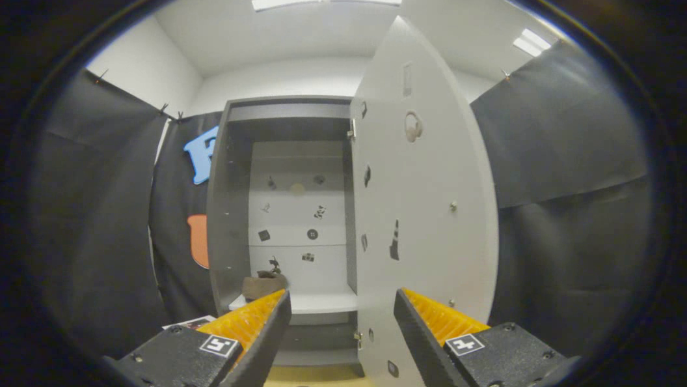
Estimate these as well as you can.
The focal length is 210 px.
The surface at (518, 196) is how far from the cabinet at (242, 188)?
Approximately 1131 mm.
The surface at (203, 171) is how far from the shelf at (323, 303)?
Approximately 931 mm.
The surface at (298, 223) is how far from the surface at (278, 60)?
Approximately 1781 mm.
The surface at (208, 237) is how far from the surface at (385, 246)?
Approximately 383 mm.
